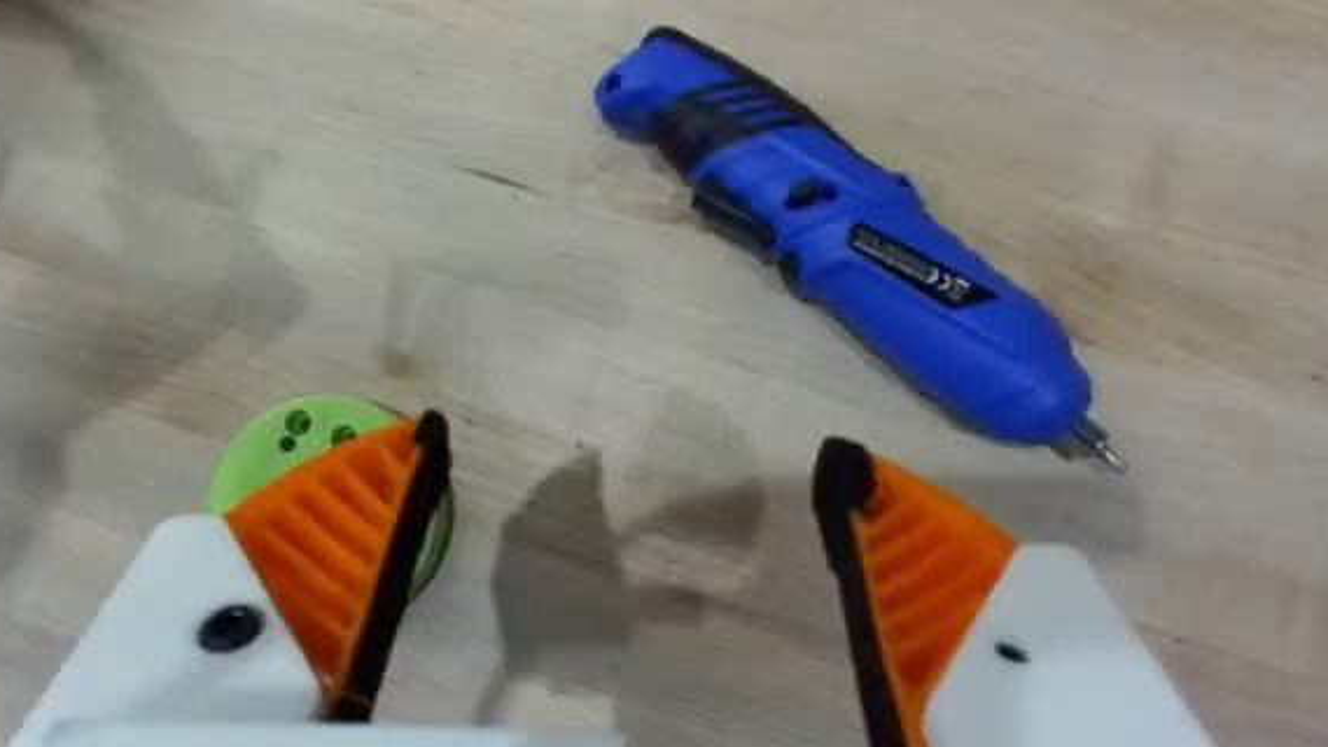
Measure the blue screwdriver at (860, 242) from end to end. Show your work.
True span ≈ 21.9 cm
Edge pixels: (625, 56), (1108, 439)
Apparent span = sqrt((1108 - 625)^2 + (439 - 56)^2) = 616 px
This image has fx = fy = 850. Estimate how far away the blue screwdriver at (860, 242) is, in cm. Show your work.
Distance = focal length * true span / apparent span = 850 * 21.9 / 616 = 30.2 cm
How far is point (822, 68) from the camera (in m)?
0.34
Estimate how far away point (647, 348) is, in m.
0.33
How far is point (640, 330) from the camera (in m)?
0.33
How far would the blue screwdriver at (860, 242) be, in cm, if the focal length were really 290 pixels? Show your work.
Distance = focal length * true span / apparent span = 290 * 21.9 / 616 = 10.3 cm
